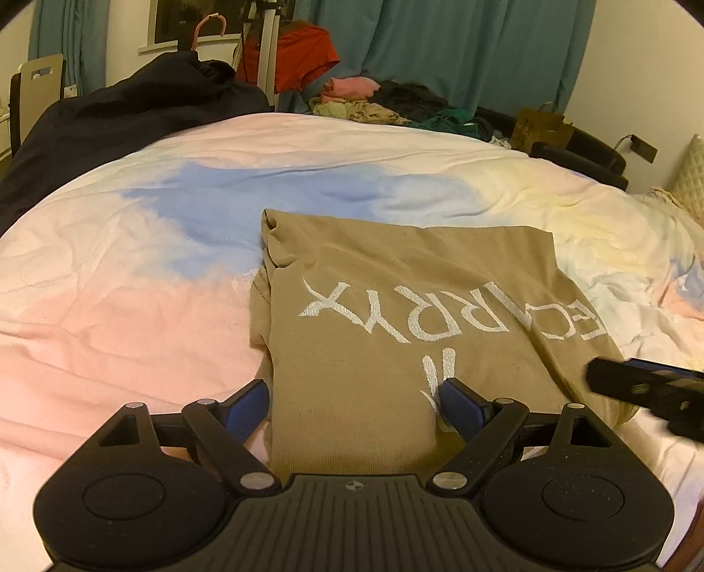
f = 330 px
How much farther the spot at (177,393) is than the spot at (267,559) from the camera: 0.115 m.
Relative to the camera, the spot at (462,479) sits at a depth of 0.060 m.
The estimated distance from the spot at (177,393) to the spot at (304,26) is 1.289 m.
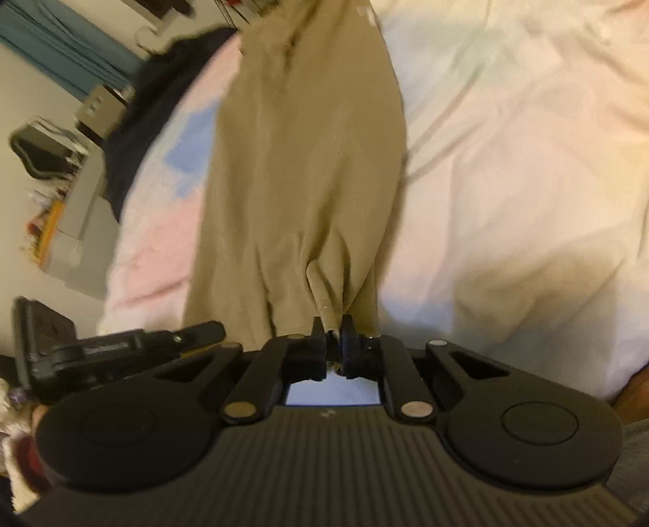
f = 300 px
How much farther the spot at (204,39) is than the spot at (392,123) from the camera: 0.335 m.
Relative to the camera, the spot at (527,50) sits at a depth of 0.168 m.
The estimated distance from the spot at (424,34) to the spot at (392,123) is 0.146 m.
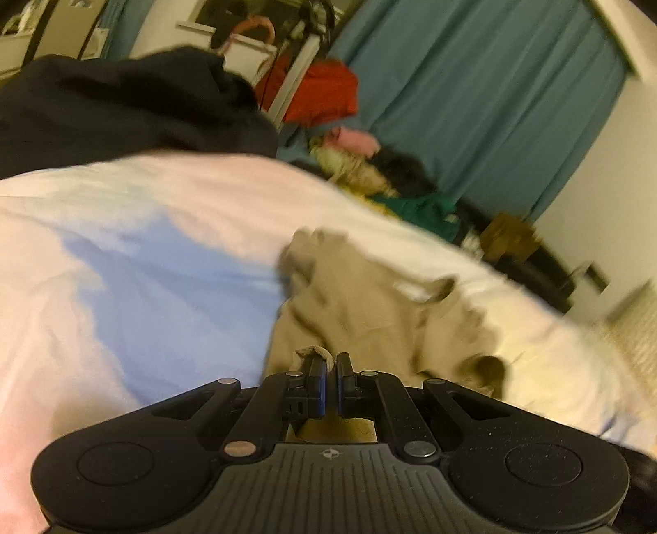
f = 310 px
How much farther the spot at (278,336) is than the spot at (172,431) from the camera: 0.128 m.
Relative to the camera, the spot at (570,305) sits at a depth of 1.238 m.
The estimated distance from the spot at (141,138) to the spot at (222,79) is 0.127 m.
